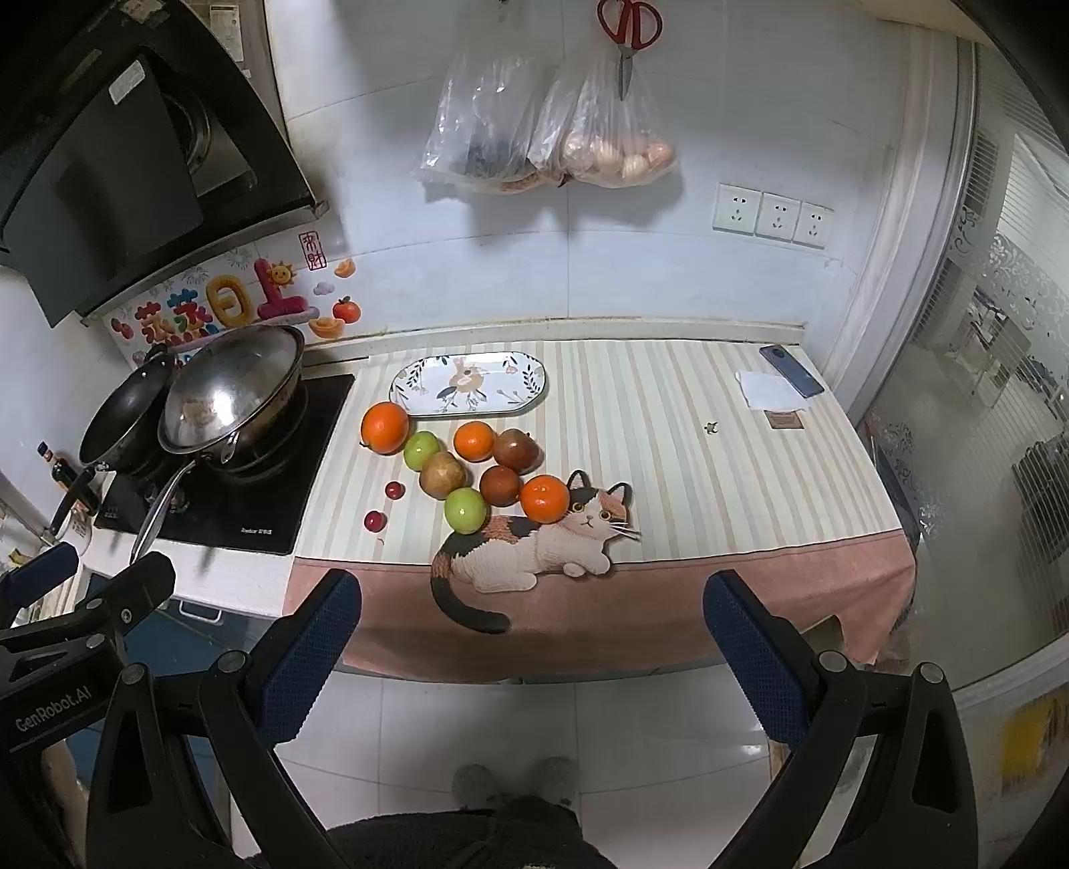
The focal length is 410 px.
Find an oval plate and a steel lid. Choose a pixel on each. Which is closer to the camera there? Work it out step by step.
Oval plate: at (476, 384), depth ≈ 73.5 cm
Steel lid: at (239, 372), depth ≈ 53.4 cm
Depths: 53.4 < 73.5
Closer to the camera: steel lid
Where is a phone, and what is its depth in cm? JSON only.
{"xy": [785, 363], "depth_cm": 75.1}
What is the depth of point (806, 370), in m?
0.735
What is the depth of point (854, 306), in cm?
61.5
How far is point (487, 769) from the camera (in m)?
0.920
